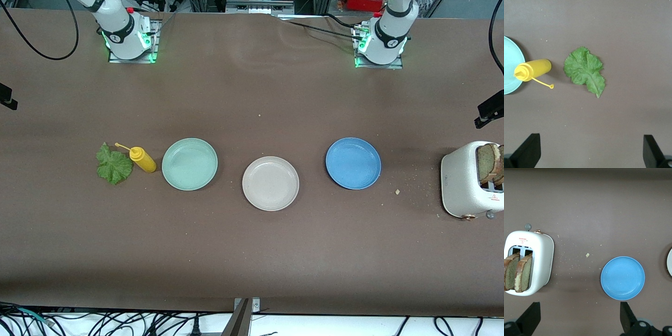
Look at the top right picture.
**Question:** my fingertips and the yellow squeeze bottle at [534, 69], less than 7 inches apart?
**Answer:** no

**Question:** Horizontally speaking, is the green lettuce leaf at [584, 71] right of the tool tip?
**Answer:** no

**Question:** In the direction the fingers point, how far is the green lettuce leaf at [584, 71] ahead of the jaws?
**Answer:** 40.3 centimeters

